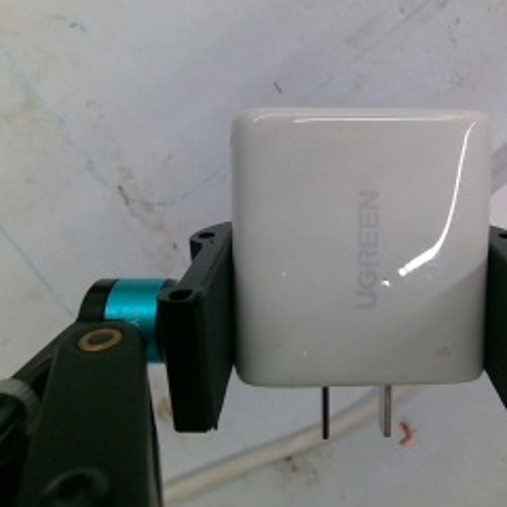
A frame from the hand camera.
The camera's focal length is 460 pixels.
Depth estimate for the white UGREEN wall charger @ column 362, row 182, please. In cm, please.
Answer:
8.5 cm
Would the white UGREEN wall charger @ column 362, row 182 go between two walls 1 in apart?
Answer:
nope
